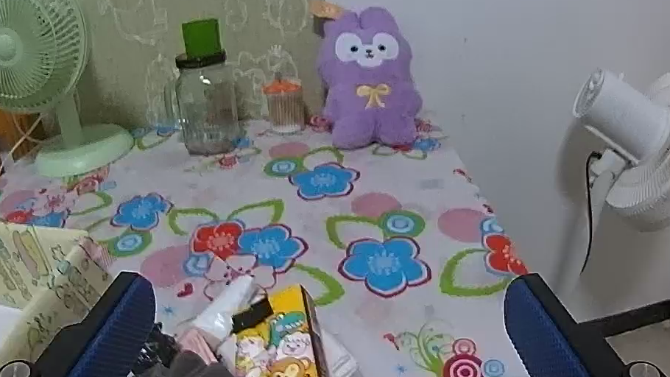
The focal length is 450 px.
the depth move for the yellow cartoon packet to reach the purple plush bunny, relative to the camera, is farther
Along the image's vertical axis, the purple plush bunny is displaced from the yellow cartoon packet in this direction: up.
